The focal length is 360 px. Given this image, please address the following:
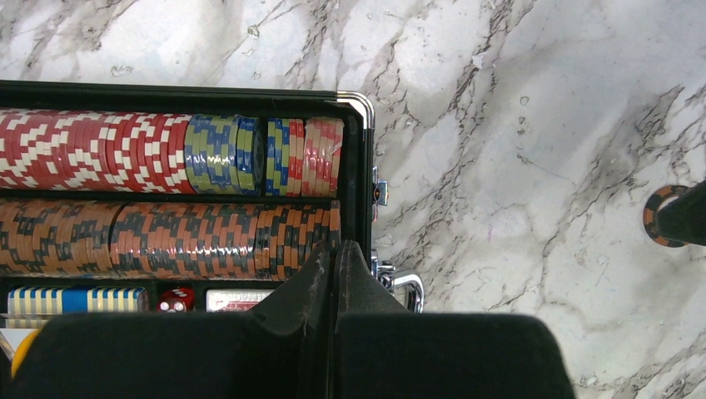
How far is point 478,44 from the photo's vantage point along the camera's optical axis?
0.215m

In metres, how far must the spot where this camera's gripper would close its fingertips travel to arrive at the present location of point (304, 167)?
0.044

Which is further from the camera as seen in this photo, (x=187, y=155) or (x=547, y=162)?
(x=547, y=162)

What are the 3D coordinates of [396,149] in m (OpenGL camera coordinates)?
(0.024, 0.033, -0.217)

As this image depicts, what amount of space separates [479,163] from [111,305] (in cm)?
22.0

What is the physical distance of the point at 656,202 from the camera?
8.90 inches

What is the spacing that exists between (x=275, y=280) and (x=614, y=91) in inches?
9.13

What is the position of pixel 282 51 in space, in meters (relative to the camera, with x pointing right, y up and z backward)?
(-0.043, 0.089, -0.210)

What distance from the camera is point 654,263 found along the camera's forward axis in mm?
231

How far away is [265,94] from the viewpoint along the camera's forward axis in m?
0.176

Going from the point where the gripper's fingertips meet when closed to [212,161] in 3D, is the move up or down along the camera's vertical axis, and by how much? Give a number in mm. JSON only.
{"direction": "up", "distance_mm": 38}

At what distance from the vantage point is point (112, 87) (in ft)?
0.565

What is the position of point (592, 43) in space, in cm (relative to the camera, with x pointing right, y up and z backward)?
(14.5, 9.8, -21.9)

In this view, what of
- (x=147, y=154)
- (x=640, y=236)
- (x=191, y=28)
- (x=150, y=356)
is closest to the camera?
(x=150, y=356)

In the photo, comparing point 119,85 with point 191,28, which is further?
point 191,28

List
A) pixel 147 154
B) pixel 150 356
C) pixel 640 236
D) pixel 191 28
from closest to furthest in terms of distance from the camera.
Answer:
1. pixel 150 356
2. pixel 147 154
3. pixel 191 28
4. pixel 640 236

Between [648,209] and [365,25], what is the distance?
0.211 meters

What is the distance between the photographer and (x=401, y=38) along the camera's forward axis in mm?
213

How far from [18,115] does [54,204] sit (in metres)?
0.043

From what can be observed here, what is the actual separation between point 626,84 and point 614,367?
18.3cm

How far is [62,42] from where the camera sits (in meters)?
0.203

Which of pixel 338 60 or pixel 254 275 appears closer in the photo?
pixel 254 275

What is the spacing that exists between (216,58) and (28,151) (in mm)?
101

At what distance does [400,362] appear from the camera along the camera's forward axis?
31 millimetres

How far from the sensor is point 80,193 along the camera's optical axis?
0.185 metres

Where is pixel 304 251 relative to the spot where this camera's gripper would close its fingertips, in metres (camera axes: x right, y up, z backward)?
(-0.017, -0.004, -0.022)

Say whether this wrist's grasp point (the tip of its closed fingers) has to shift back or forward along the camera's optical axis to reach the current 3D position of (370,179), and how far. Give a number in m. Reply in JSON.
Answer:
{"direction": "forward", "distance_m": 0.033}
